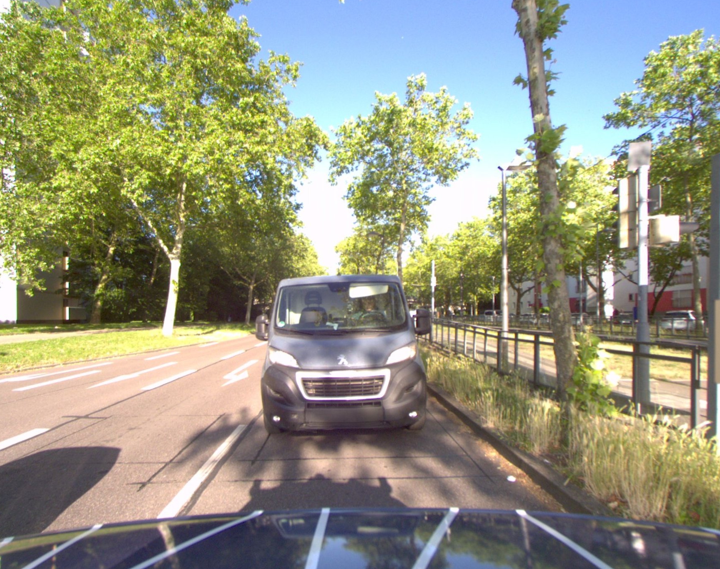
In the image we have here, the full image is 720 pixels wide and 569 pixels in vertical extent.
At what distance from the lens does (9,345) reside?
13359 millimetres

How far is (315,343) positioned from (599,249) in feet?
103

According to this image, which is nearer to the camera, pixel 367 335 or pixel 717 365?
pixel 717 365

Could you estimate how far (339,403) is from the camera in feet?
13.6

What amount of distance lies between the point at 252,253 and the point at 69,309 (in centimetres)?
2264

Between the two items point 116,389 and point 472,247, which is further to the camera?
point 472,247

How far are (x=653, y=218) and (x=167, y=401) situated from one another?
29.3ft

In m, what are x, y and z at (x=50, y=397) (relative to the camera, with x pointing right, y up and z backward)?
(-6.99, -2.52, -7.67)

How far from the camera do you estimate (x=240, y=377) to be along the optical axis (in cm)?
1016

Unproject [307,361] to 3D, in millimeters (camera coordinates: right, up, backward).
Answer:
(-631, -874, -4204)

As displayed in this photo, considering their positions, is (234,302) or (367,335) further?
(234,302)

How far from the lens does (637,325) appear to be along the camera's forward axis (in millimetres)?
5961

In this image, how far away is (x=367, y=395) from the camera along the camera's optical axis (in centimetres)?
420

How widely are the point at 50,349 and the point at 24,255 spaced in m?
4.92

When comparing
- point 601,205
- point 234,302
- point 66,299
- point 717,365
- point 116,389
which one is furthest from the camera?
point 234,302

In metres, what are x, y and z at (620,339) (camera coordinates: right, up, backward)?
(10.70, -2.38, -16.84)

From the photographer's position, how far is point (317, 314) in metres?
6.25

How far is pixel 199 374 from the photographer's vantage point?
1068 cm

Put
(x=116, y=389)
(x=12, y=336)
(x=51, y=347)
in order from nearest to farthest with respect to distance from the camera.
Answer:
(x=116, y=389) → (x=51, y=347) → (x=12, y=336)

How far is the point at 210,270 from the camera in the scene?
51.7m

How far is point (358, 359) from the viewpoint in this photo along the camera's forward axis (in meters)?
4.28

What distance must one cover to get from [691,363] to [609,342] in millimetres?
15483

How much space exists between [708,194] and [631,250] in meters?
18.1
